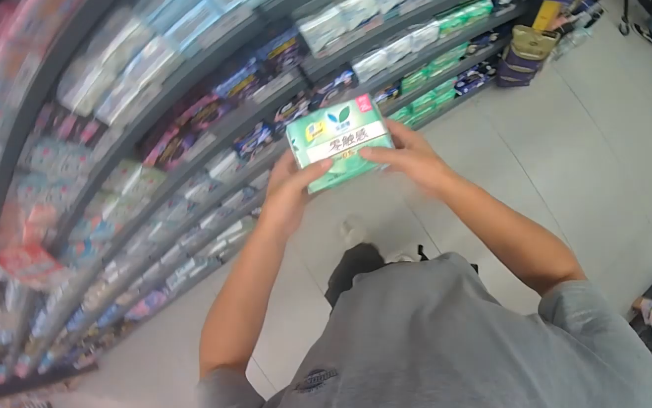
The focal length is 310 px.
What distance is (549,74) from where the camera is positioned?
1101mm

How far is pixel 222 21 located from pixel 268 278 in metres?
0.412

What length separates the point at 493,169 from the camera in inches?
53.63

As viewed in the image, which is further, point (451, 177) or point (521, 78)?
point (521, 78)

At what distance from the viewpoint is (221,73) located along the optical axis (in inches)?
23.53

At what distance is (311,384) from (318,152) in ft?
0.931

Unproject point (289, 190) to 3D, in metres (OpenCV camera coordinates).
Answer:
(-0.047, -0.018, 0.393)

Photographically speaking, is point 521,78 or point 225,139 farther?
point 521,78

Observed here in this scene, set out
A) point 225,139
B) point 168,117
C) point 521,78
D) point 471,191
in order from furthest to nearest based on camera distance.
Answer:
point 521,78
point 225,139
point 168,117
point 471,191

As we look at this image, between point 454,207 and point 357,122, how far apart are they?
6.88 inches

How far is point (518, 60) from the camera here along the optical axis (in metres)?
0.982

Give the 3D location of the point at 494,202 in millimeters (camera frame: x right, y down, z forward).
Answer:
(219, -2, 359)

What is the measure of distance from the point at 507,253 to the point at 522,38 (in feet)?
3.299

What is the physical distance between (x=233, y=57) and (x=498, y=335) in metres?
0.665

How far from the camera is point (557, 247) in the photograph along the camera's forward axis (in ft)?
0.999

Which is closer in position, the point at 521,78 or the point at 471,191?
the point at 471,191

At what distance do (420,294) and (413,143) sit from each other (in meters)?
0.204

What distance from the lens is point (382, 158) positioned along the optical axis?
0.391 metres

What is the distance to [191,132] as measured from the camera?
0.724 m

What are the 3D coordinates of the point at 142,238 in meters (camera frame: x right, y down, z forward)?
(-0.669, 0.118, 0.957)

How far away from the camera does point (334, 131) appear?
404 mm

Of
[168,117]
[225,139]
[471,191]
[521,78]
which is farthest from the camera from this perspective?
[521,78]

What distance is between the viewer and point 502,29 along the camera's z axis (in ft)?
3.023
